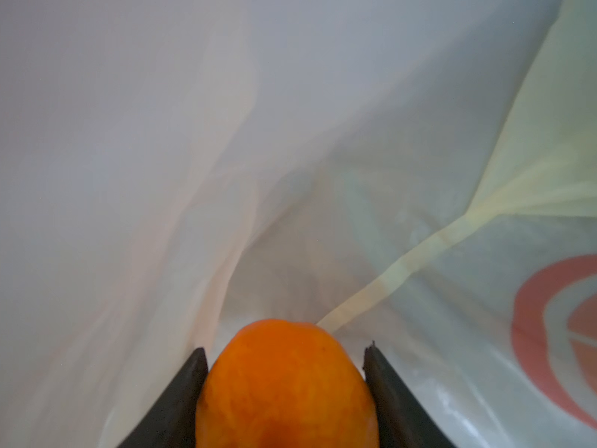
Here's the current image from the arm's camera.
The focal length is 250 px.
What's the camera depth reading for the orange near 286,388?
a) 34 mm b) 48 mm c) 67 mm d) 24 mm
c)
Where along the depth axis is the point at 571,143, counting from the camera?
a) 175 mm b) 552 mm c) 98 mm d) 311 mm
c)
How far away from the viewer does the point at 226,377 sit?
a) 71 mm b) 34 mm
a)
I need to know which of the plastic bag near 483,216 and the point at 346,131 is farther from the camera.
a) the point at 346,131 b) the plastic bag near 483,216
a)
